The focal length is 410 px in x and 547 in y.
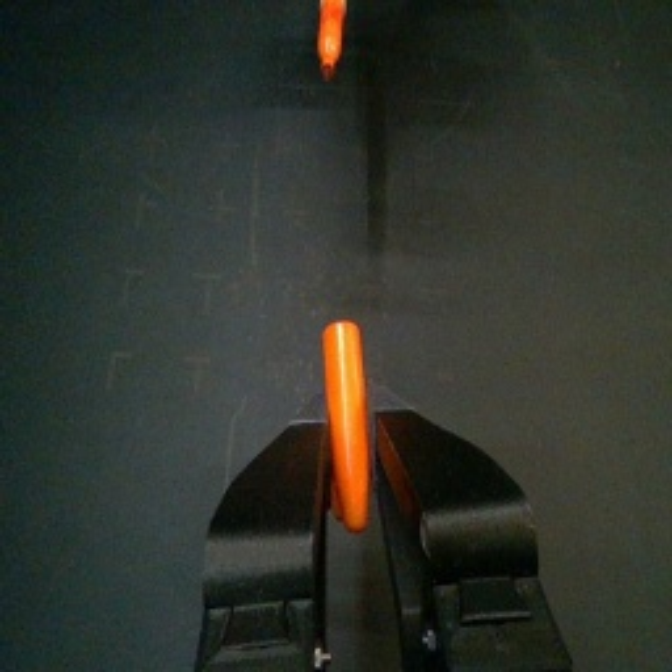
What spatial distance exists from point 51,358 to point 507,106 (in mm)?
316

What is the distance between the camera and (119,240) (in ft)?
0.813

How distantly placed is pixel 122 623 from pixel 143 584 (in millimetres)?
15

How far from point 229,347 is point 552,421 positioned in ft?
0.605

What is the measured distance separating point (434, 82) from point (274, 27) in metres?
0.120

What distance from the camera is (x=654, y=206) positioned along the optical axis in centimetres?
26.9

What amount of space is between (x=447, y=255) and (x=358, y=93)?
0.109m

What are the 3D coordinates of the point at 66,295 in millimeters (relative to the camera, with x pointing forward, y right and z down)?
(238, -157, -20)

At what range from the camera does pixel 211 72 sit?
283mm

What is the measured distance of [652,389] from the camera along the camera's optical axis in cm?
23.6

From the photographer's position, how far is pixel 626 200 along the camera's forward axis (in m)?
0.269

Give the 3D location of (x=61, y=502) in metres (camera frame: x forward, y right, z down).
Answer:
(0.210, -0.141, 0.063)

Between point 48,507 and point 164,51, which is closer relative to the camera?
point 48,507

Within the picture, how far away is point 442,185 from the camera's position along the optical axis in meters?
0.267

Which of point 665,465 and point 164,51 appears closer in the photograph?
point 665,465

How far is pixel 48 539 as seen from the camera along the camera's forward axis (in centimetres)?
20.5

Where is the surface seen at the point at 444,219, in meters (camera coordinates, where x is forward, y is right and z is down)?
(0.261, 0.070, -0.058)

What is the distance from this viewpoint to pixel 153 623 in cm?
19.7

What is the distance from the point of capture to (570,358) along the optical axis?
239 mm

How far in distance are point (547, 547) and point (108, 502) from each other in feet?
0.748
